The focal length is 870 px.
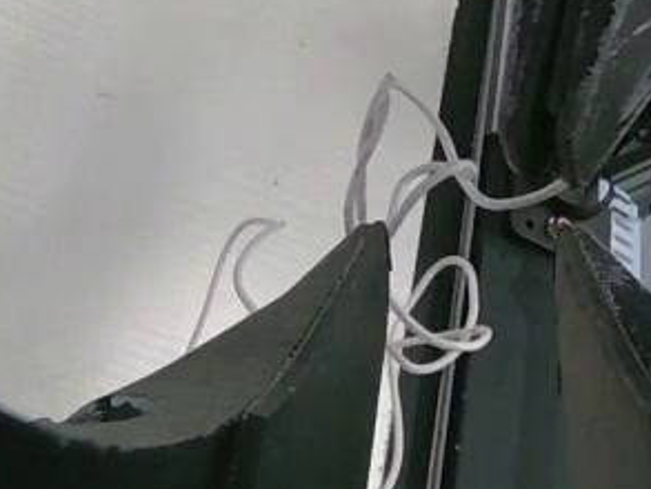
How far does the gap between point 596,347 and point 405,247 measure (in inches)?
13.76

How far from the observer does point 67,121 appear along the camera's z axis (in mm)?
371

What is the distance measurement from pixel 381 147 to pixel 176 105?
0.364 feet

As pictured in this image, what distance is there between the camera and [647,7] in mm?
120

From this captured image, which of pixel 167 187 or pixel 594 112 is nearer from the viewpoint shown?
pixel 594 112

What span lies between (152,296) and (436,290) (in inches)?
5.93

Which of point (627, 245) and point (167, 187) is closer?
point (167, 187)

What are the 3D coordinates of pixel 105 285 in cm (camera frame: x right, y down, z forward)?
(-8.4, 1.5, 36.2)

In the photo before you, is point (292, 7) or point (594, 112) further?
point (292, 7)

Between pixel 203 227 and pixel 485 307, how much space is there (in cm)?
15.8

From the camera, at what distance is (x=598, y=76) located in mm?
114

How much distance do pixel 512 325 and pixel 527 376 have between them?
0.028 meters

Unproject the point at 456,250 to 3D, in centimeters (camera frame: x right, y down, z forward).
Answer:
(7.1, 0.3, 47.0)

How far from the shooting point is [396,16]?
48.9 centimetres

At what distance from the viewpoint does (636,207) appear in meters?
0.554

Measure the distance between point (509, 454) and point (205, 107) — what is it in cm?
22.4

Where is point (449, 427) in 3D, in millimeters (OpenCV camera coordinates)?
(61, 89, 433)

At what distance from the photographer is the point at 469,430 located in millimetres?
433

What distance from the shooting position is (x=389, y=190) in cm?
45.1

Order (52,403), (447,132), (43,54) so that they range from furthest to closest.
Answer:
(447,132), (43,54), (52,403)

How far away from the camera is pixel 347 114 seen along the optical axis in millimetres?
450

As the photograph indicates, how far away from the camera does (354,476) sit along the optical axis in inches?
4.63

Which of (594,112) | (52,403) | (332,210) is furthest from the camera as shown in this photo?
(332,210)
